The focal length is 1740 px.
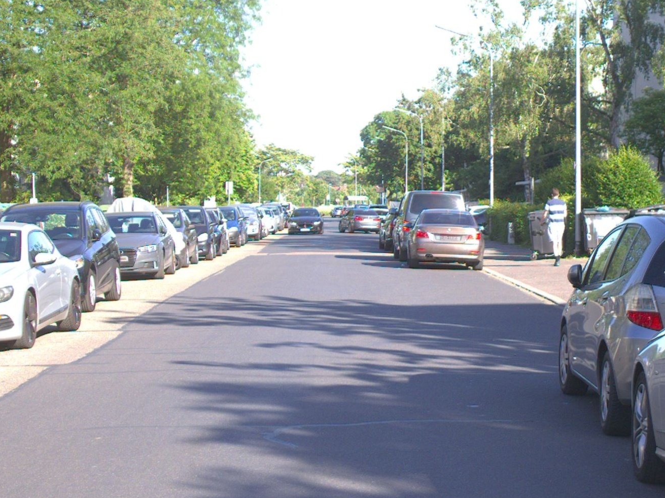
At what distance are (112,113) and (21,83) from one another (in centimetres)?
362

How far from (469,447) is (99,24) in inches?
2328

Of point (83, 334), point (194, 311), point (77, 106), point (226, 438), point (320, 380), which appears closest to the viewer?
point (226, 438)

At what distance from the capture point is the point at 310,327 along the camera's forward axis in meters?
21.7

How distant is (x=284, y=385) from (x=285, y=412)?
1.92m

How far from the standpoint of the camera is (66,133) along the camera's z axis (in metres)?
61.9

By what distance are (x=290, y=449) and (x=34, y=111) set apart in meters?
51.1

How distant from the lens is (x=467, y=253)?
4144 centimetres

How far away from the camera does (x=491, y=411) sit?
13.2 meters

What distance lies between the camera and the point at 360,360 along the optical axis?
56.4 feet

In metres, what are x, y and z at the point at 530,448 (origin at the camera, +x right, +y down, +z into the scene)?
(1.26, 1.27, 11.11)

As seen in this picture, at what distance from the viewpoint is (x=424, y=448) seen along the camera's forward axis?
1107cm

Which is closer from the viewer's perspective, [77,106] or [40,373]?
[40,373]

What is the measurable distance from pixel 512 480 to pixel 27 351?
386 inches

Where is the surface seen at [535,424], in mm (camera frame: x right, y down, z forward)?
(1458, 1250, 12448)

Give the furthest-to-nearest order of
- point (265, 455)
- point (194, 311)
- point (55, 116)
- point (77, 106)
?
point (77, 106), point (55, 116), point (194, 311), point (265, 455)

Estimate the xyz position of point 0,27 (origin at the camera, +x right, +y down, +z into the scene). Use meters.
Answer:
(-11.19, -7.44, 58.65)

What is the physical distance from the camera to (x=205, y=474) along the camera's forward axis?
32.5 ft

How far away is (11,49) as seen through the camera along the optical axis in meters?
58.6

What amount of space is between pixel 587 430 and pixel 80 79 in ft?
162

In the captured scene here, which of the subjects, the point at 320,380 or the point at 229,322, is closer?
the point at 320,380

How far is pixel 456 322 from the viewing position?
23.2 metres
